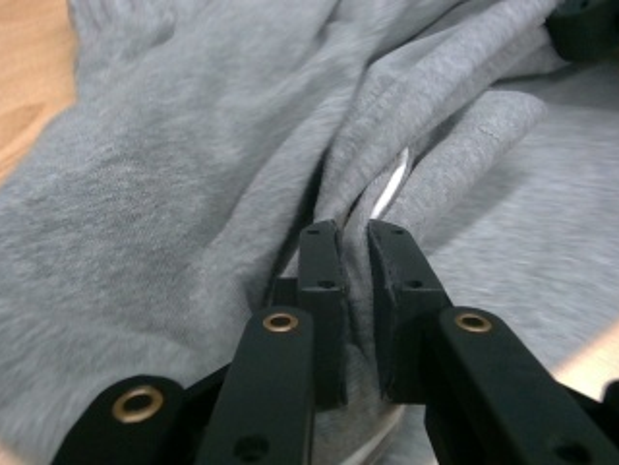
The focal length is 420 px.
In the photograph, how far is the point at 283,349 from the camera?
6.4 centimetres

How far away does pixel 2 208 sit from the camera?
114mm

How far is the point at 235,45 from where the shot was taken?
166 mm

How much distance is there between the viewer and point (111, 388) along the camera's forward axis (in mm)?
60

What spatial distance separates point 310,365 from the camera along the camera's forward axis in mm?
61

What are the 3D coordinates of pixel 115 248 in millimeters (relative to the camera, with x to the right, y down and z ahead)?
(-52, 4, 112)

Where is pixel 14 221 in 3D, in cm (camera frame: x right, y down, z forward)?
(-7.9, -0.3, 11.1)

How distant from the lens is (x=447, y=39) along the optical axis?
132 mm

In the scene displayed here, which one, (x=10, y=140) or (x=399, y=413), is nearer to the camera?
(x=399, y=413)

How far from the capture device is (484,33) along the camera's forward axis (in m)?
0.129

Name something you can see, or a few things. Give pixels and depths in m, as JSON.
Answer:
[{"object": "grey cloth", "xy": [140, 175], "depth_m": 0.127}, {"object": "thin white strip", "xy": [387, 188], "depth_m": 0.107}]

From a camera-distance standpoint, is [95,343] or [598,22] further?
[598,22]

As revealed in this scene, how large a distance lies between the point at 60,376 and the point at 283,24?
15.0 cm

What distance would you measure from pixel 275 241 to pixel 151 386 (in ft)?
0.186

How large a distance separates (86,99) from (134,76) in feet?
0.062

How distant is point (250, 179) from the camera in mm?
132

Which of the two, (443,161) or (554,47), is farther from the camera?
(554,47)

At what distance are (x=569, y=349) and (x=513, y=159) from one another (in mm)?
76
